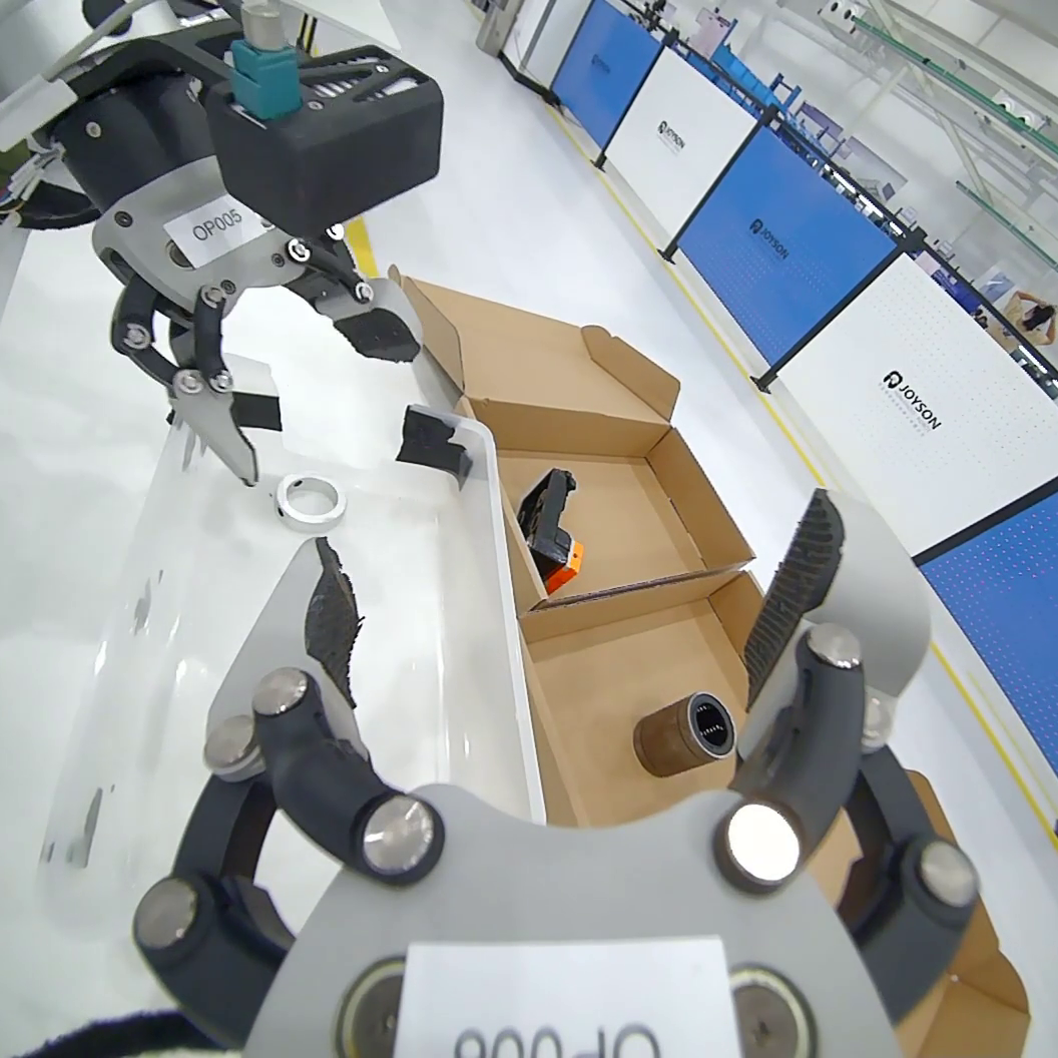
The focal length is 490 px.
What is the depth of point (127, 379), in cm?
35.5
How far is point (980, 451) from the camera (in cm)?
230.0
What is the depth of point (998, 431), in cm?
224.4
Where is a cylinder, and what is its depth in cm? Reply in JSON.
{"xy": [691, 732], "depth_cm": 36.1}
